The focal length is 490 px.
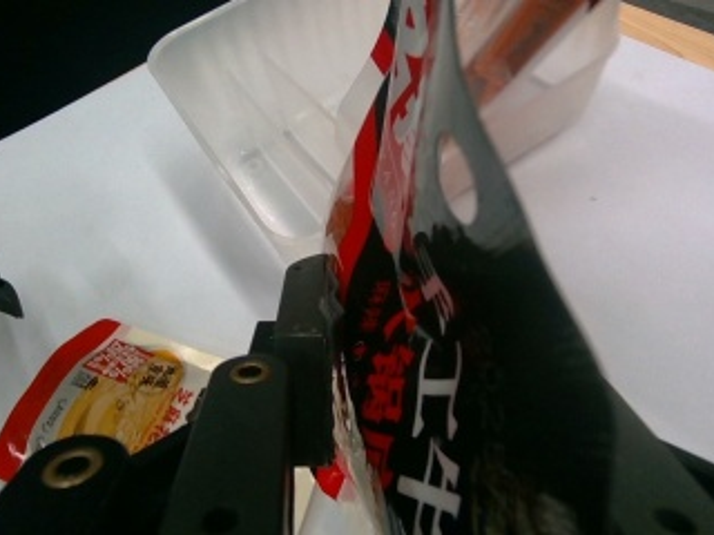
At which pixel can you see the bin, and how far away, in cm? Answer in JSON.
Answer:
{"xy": [286, 123], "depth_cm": 33.7}

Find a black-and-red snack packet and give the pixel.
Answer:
(442, 368)

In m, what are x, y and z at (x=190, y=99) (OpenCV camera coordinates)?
(-0.100, -0.101, 0.285)

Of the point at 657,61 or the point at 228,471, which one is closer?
the point at 228,471

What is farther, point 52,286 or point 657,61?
point 657,61

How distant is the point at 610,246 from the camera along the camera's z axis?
25.6 cm

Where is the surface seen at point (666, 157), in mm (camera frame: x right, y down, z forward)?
(175, -63, 282)

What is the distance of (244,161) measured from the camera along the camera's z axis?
1.079ft

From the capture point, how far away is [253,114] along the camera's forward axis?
0.32 m

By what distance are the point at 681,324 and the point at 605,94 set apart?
0.529 feet

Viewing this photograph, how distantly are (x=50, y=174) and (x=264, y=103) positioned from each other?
0.18 meters

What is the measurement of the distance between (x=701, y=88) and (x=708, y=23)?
1311 mm

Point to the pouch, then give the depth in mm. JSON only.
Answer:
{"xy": [101, 395], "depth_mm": 231}

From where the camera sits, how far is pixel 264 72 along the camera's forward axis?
12.04 inches

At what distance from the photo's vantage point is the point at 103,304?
0.28 m

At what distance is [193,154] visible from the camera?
346mm

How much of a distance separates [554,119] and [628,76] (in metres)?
0.08

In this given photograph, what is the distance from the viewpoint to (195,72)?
28.0 cm

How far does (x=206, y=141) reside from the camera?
0.906ft

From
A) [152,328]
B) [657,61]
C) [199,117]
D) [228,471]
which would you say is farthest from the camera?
[657,61]
